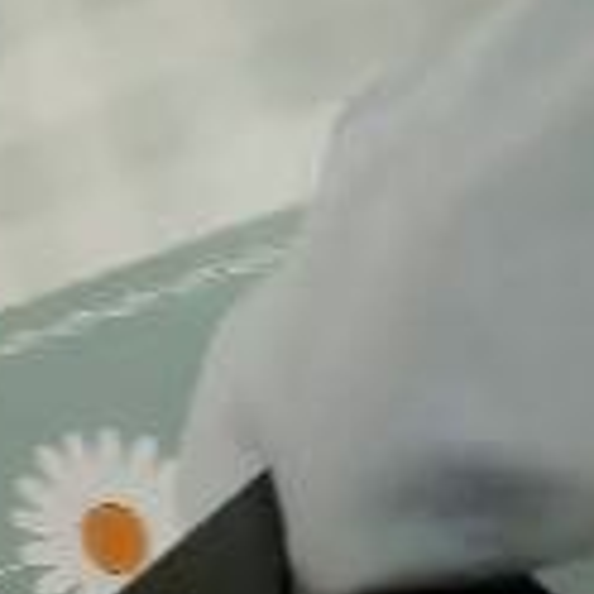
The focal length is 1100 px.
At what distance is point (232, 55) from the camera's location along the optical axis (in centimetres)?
53.0

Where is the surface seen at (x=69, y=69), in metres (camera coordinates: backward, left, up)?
(-0.558, 0.116, 0.116)

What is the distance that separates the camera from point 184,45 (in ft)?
1.761

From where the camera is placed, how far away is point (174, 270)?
1.850ft

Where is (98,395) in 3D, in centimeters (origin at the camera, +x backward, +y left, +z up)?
(-59.1, 10.6, -5.3)

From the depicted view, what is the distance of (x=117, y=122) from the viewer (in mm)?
556

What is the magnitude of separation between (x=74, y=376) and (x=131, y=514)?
0.082 m

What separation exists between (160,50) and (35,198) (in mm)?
106

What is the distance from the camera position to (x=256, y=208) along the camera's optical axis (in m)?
0.543

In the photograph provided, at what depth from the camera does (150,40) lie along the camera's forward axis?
0.541 meters

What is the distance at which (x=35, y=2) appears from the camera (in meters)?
0.555

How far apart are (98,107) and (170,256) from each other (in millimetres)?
84

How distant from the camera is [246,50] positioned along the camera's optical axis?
52.8 centimetres

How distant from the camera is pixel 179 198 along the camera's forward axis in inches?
21.83

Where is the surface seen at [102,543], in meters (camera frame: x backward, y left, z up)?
(-0.608, 0.106, -0.135)

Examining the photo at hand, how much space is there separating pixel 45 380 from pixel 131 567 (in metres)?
0.113

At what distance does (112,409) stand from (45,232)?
3.97 inches

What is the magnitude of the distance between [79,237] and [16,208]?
0.126ft
